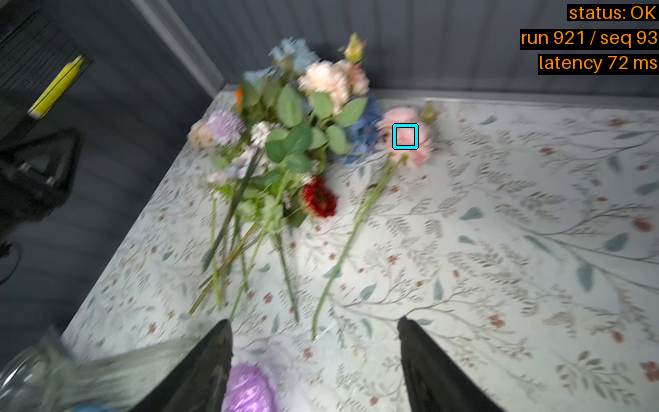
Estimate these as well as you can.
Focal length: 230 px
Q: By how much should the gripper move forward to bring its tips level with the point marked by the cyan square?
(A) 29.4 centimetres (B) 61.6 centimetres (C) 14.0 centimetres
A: A
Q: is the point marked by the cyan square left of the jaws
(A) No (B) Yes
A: A
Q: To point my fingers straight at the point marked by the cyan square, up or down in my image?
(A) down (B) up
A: B
